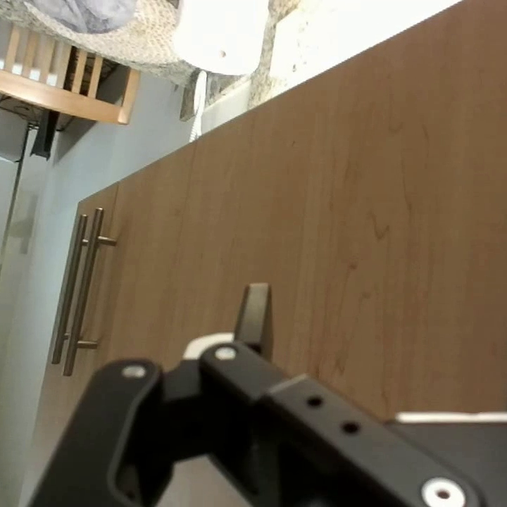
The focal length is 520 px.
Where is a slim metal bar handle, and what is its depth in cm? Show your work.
Position in the image: (60, 329)
Edge pixels: (56, 364), (80, 215)
Size in pixels = sqrt((80 - 56)^2 + (364 - 215)^2) = 151 px
Actual size ≈ 21.2 cm
Distance from the camera = focal length * actual size / size in pixels = 520 * 21.2 / 151 = 73.0 cm
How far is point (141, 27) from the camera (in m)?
1.202
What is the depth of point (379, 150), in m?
0.257
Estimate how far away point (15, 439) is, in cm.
314.0
